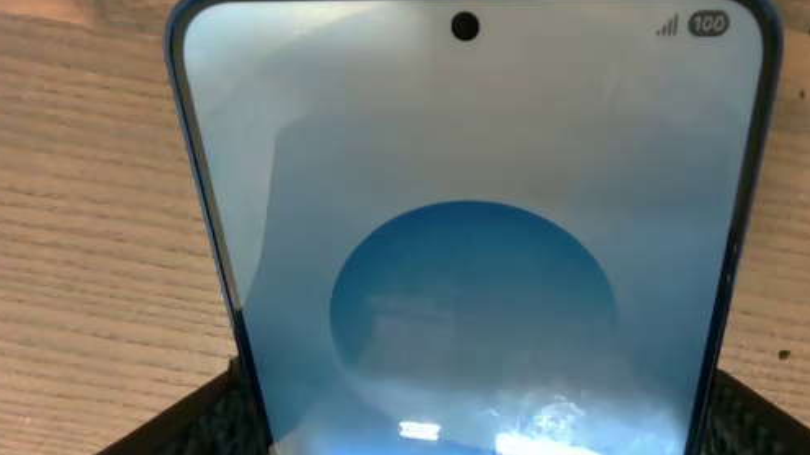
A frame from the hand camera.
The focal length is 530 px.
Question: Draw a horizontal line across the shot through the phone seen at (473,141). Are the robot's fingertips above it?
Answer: No.

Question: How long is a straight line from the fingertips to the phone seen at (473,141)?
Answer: Roughly 49 mm.

